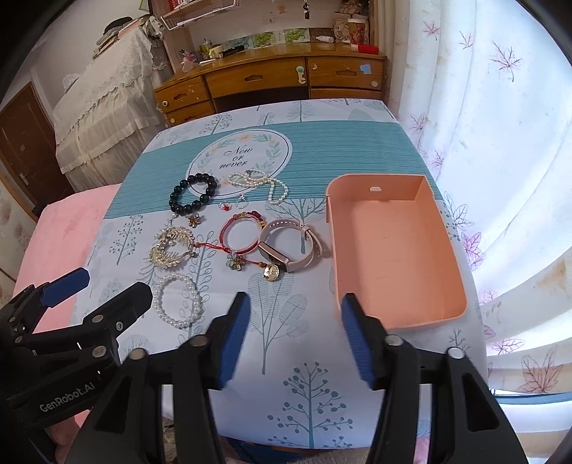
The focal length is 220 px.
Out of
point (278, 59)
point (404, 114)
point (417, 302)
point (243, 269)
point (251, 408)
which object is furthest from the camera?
point (278, 59)

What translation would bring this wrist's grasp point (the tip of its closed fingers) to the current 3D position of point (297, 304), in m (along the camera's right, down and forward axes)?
(0.001, 0.026, 0.097)

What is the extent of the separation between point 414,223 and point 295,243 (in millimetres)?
156

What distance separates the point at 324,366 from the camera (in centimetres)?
18.9

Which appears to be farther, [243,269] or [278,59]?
[278,59]

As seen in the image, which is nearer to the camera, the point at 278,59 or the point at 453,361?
the point at 453,361

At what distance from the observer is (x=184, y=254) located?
27.3 centimetres

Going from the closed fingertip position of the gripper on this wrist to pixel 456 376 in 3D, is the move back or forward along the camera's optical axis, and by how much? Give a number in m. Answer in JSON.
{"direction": "back", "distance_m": 0.080}

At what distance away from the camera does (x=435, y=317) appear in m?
0.193

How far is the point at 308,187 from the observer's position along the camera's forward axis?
0.310 m

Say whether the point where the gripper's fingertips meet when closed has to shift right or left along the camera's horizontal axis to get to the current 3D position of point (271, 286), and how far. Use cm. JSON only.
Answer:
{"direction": "left", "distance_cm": 2.7}

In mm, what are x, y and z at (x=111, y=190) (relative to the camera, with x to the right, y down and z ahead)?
(-726, -217, 615)

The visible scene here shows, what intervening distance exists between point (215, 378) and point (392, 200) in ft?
0.954

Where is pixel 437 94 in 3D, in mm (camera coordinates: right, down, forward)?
(348, -369, 352)

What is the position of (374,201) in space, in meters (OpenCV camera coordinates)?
(0.107, -0.060, 0.279)

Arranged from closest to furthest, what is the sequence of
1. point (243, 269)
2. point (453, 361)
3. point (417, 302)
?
point (453, 361)
point (417, 302)
point (243, 269)

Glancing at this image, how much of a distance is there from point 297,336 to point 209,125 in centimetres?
53.9

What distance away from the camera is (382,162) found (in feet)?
1.066

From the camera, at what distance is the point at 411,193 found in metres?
0.264

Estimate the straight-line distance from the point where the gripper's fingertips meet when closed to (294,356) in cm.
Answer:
10.1

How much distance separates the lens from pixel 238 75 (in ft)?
2.564

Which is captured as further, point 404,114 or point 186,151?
point 404,114

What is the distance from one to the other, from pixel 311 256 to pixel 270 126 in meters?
0.330

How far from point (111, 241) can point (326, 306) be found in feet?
1.342

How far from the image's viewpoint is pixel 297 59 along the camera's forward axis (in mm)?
696

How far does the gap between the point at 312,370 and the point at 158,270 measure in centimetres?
24.3

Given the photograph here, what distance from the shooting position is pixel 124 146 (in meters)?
1.006
